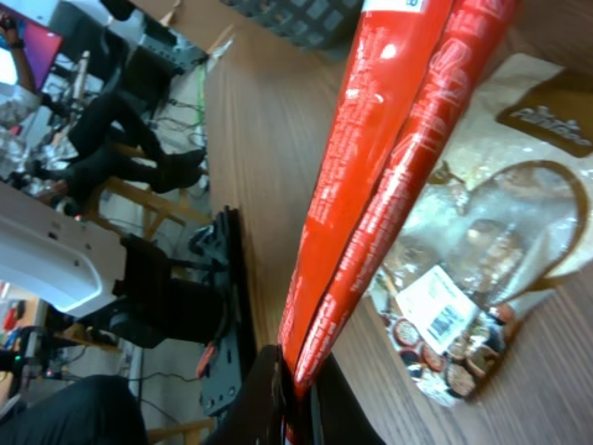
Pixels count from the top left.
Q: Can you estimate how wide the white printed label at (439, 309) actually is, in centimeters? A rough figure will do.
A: Somewhere near 4cm.
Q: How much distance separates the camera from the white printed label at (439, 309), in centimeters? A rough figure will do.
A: I'd say 26cm.
